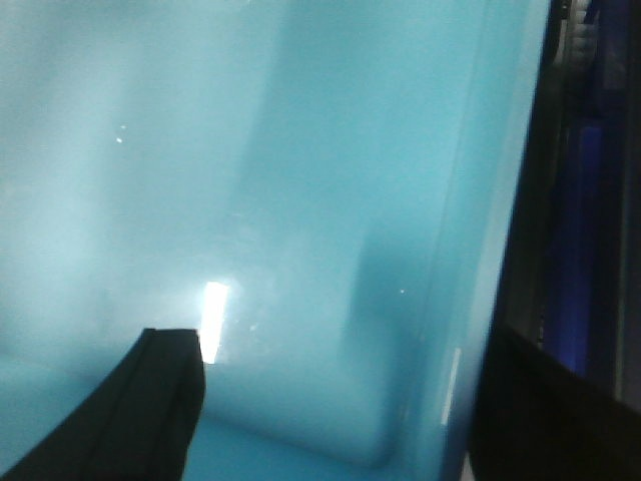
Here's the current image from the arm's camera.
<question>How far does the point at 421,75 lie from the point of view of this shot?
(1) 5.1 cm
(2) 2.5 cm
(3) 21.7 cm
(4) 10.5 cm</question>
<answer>3</answer>
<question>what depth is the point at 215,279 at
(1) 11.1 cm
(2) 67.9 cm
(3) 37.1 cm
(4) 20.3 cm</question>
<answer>4</answer>
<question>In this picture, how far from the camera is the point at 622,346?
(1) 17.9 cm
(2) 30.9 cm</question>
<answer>1</answer>
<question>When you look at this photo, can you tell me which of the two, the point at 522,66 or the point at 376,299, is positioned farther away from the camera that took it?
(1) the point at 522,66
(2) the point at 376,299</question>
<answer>2</answer>
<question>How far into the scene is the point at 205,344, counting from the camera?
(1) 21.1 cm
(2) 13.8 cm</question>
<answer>1</answer>
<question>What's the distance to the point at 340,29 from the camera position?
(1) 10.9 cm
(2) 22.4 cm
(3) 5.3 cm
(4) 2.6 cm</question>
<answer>2</answer>
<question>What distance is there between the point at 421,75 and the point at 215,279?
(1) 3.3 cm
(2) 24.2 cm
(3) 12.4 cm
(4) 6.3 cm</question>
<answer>3</answer>
